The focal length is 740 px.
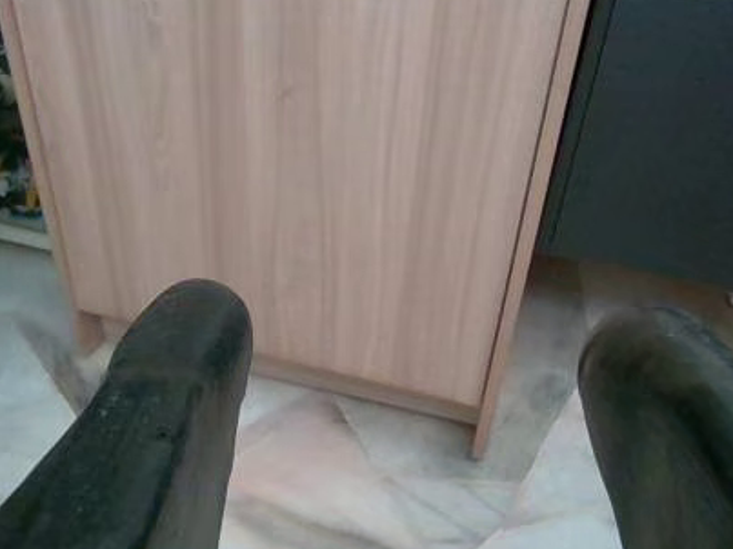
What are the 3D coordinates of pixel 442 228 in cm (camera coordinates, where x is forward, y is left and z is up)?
(75.9, -7.9, 4.8)

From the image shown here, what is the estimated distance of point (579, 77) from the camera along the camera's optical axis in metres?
0.80

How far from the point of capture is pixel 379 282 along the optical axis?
817mm

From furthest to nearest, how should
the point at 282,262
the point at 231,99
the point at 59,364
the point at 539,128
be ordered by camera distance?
the point at 59,364 > the point at 282,262 > the point at 231,99 > the point at 539,128

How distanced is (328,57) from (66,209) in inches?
15.70

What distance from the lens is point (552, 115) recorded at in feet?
2.19

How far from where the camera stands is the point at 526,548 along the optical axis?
824 millimetres

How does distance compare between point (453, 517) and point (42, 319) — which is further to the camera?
point (42, 319)

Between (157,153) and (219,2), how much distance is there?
0.622 feet

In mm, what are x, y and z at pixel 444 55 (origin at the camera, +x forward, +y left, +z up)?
(661, -70, 195)

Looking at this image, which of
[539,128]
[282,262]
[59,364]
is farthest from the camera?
[59,364]

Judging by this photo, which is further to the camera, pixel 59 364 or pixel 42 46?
pixel 59 364

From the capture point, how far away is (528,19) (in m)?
0.62

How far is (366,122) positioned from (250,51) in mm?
130

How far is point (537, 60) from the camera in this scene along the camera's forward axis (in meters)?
0.64

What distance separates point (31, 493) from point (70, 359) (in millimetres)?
1037

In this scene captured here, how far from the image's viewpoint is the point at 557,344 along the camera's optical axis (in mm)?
1140

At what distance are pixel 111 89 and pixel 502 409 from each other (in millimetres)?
639

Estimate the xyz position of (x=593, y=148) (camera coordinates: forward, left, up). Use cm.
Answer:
(84.0, -25.9, 14.4)

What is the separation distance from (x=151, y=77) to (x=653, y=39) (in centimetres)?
51.7

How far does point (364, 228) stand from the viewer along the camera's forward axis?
784 millimetres

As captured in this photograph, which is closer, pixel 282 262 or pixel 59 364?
pixel 282 262

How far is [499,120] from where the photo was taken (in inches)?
26.84
